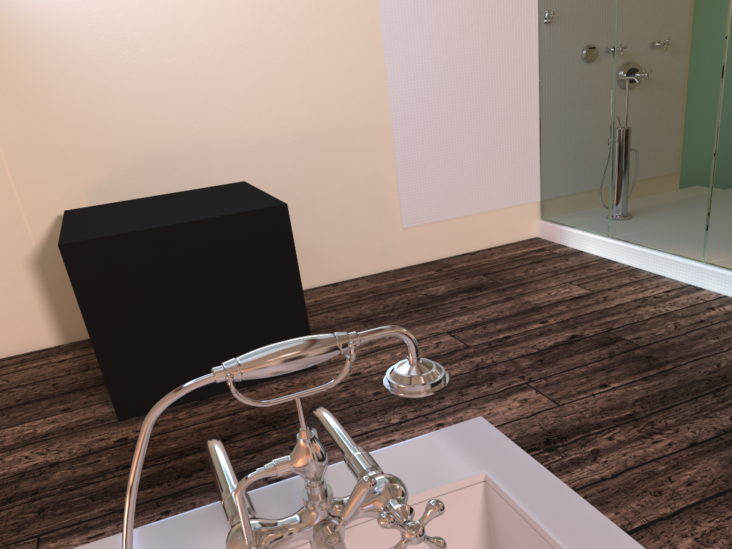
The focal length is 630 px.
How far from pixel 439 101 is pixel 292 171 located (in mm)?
1025

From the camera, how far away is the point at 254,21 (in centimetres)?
337

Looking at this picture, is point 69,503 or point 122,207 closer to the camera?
point 69,503

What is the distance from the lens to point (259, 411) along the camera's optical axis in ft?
8.47

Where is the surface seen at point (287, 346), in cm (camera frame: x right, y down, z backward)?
(-7, 4, -61)

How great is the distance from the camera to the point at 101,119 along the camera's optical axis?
127 inches

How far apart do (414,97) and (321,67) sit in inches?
24.2

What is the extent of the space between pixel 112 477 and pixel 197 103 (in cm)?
202

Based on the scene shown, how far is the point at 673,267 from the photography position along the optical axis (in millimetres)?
3440

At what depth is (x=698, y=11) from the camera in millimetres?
2975

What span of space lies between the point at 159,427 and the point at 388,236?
2.01 meters

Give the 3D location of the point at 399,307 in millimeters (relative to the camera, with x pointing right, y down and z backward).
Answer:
(183, 44, -3493)

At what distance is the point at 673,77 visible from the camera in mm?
3176

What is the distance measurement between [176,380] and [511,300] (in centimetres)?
179

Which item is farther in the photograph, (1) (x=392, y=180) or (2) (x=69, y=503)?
(1) (x=392, y=180)

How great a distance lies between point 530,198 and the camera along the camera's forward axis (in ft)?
14.4

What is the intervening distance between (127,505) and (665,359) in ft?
8.20

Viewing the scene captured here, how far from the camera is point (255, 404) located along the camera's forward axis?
622 millimetres

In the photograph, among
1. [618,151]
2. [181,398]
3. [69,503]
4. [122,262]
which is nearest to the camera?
[69,503]

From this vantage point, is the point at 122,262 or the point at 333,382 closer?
the point at 333,382

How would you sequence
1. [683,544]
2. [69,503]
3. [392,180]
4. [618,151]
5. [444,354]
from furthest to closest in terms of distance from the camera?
[392,180] → [618,151] → [444,354] → [69,503] → [683,544]

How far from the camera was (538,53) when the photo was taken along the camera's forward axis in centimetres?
407

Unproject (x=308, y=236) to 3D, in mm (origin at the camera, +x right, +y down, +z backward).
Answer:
(-349, -386, -3842)
